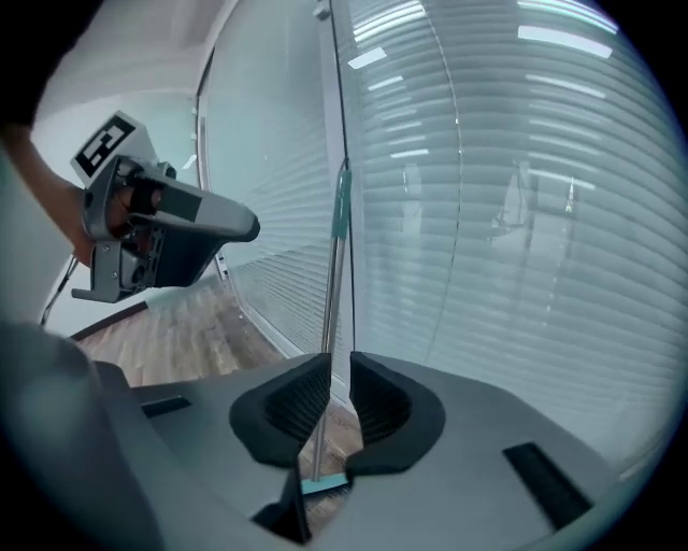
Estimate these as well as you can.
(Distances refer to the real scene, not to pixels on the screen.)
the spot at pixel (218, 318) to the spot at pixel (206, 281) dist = 0.943 m
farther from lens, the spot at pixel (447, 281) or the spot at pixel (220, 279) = The spot at pixel (220, 279)
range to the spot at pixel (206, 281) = 1.686 m
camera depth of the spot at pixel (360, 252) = 0.273 m
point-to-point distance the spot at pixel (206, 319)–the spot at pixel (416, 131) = 1.607 m
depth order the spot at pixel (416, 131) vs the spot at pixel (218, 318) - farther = The spot at pixel (218, 318)
